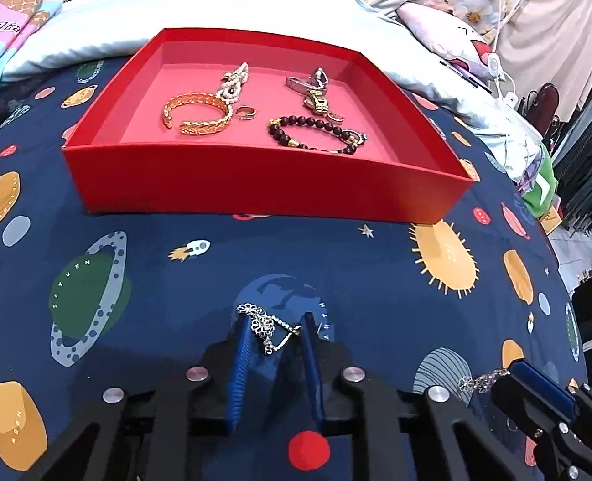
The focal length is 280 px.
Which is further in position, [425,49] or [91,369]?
[425,49]

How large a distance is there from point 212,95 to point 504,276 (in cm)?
29.9

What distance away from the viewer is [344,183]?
147mm

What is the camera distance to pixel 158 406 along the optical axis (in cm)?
5.9

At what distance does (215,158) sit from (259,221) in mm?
49

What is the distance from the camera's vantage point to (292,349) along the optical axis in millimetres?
124

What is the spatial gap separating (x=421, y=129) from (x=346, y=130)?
2.67 inches

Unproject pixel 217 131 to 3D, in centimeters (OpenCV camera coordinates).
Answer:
(-5.9, -8.4, 19.8)

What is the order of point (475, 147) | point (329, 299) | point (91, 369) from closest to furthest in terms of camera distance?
1. point (91, 369)
2. point (329, 299)
3. point (475, 147)

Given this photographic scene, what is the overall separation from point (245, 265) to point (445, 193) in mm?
135

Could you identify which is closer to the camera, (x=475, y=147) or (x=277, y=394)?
(x=277, y=394)

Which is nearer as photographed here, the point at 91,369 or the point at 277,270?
the point at 91,369

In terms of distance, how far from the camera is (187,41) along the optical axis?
241mm

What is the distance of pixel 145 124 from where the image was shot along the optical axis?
7.27 inches

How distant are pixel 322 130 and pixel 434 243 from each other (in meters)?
0.13

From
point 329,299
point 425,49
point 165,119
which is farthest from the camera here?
point 425,49

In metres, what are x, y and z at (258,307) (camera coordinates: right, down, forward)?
(-0.018, 0.032, 0.131)

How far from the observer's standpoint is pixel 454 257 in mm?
187

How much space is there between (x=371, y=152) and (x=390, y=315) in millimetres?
148

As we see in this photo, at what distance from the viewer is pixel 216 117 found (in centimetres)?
20.8

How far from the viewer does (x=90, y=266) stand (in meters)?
0.12

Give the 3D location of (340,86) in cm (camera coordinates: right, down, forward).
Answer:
(5.8, -19.0, 30.8)

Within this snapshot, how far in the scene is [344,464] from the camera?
9.8 centimetres
